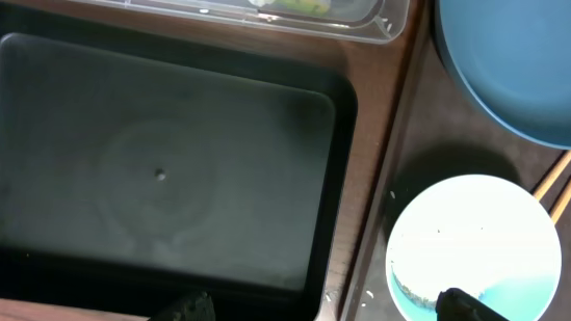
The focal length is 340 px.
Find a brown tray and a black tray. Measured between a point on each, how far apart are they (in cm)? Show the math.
Brown tray: at (448, 143), depth: about 27.5 cm
Black tray: at (169, 150), depth: about 26.1 cm
Difference across the image: about 22.2 cm
Depth difference = 27.5 - 26.1 = 1.4 cm
Total distance = sqrt(difference across the image^2 + depth difference^2) = sqrt(22.2^2 + 1.4^2) = 22.2 cm
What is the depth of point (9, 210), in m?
0.256
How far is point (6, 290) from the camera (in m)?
0.232
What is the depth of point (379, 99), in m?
0.269
